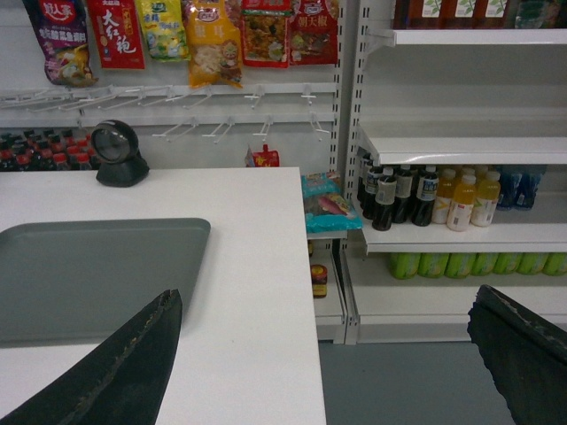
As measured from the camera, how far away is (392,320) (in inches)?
46.97

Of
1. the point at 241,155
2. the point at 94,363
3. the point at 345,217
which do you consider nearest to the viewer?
the point at 94,363

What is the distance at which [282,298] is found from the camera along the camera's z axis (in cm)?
46.4

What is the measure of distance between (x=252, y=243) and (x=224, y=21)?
2.554 ft

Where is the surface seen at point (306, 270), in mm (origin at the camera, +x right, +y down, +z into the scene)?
(25, 75, 515)

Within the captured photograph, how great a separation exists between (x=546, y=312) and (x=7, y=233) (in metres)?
1.48

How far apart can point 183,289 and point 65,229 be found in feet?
0.92

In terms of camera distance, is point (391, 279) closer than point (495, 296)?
No

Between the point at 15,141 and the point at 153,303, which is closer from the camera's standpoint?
the point at 153,303

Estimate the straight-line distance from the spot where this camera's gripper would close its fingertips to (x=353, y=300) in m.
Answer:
1.21

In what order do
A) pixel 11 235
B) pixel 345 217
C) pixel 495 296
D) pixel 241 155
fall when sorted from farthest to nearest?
pixel 241 155
pixel 345 217
pixel 11 235
pixel 495 296

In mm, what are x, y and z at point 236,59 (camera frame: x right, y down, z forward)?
(-162, -490, 1085)

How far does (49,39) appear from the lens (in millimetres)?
1051

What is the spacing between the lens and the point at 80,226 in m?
0.60

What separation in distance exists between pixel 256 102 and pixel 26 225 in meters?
0.80

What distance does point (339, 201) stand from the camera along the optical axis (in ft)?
3.72

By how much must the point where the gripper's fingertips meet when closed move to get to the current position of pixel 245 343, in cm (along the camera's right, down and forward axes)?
(-5.9, 11.9, 29.9)

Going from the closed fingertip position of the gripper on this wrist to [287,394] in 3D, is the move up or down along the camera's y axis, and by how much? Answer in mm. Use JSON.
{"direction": "down", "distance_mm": 151}

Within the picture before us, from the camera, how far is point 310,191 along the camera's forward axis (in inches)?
47.20

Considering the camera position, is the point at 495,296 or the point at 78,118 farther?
the point at 78,118

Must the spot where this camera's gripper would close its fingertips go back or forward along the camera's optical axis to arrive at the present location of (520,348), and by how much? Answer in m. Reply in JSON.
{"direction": "back", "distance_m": 0.020}

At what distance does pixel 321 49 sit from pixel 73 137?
35.37 inches

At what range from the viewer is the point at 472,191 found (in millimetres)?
1085

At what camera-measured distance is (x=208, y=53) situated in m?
1.07

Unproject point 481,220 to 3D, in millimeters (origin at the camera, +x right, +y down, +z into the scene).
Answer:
(629, 4, 1156)

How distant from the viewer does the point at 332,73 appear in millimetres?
1165

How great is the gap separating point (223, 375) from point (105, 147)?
58.4 cm
